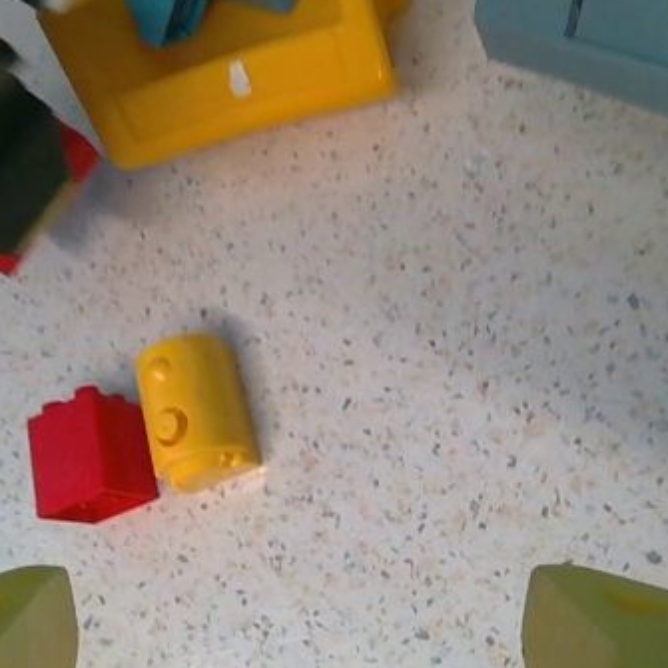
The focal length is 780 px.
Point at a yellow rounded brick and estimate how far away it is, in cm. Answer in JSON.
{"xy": [200, 435], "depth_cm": 26.0}
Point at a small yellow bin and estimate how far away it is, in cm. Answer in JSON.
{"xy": [258, 68], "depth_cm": 27.8}
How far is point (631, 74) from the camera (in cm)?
20.8
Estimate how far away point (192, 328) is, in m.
0.309
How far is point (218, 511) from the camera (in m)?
0.280
